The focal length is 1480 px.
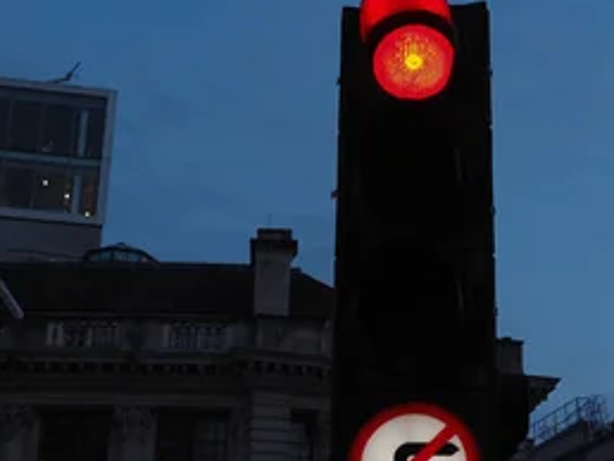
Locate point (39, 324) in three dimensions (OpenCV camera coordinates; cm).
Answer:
(-902, 314, 5112)

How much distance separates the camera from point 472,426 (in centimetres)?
486

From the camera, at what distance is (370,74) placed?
5.25 metres

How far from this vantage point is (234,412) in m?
49.8

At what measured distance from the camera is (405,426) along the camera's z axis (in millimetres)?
4848

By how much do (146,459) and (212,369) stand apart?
359 cm

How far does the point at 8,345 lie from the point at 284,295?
9.42 meters

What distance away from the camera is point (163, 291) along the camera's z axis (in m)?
56.6

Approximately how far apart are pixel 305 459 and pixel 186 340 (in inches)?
221

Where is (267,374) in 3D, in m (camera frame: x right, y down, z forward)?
(-1.27, 4.72, 49.41)

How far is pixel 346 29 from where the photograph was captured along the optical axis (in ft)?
18.5

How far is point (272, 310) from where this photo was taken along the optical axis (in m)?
52.0

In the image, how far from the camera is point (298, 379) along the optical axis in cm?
4970

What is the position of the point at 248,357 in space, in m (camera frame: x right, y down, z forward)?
(-1.89, 4.16, 49.23)

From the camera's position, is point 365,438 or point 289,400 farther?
point 289,400

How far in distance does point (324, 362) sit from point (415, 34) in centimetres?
4531

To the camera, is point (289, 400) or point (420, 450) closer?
point (420, 450)

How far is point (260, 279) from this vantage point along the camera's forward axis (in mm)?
52431

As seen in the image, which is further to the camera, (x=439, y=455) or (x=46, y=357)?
(x=46, y=357)

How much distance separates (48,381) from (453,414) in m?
46.5

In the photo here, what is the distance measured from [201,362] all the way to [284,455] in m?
4.09
